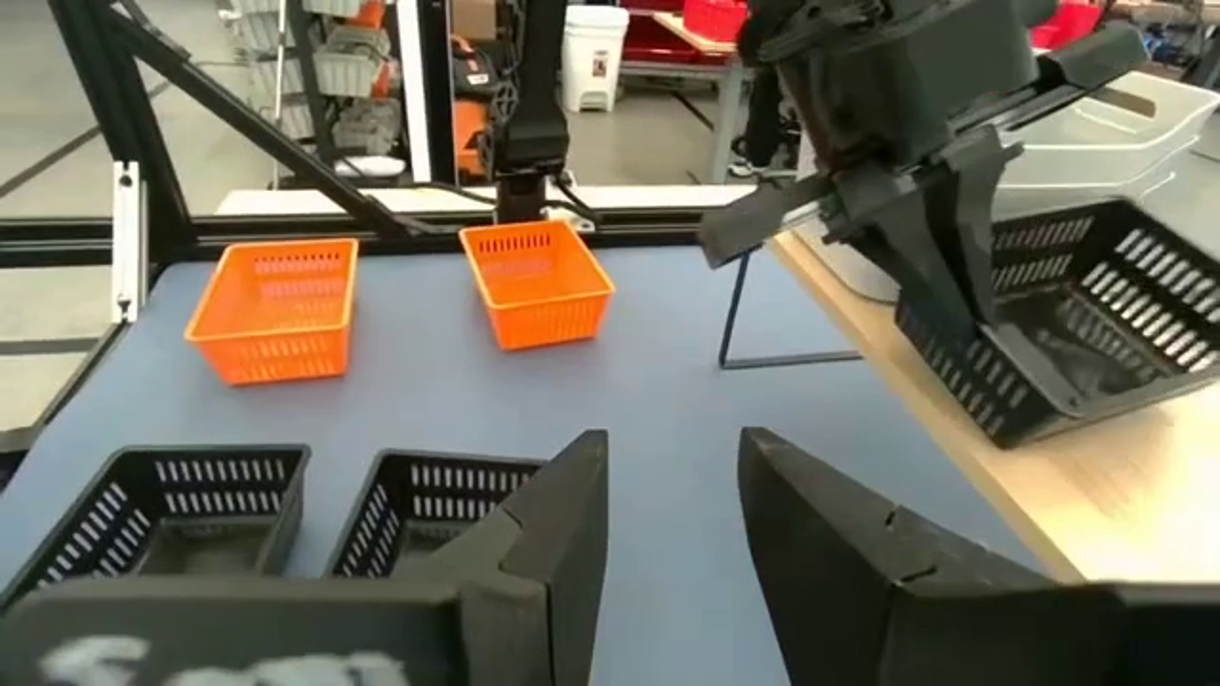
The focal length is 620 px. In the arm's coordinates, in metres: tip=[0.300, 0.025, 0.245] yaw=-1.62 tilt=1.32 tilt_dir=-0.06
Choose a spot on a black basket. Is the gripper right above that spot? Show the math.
Black basket: at (1108, 286)
Going straight down, the gripper lands: below the image
Offset right in the image ≈ 0.283 m
Offset up in the image ≈ 0.232 m
Image right, in the arm's axes = (cos(yaw), sin(yaw)) = (cos(-1.62), sin(-1.62)) = (-0.049, -0.999)
Image up, in the arm's axes = (-sin(yaw), cos(yaw)) = (0.999, -0.049)
Move = offset right * image right + offset up * image up = 0.283 * (-0.049, -0.999) + 0.232 * (0.999, -0.049) = (0.218, -0.294) m
Target = tip + move = (0.300, 0.025) + (0.218, -0.294) = (0.518, -0.269) m
Length of the move = sqrt(0.218^2 + (-0.294)^2) = 0.366 m
Lined up (within 0.02 m)? 0.366 >= 0.02, so no
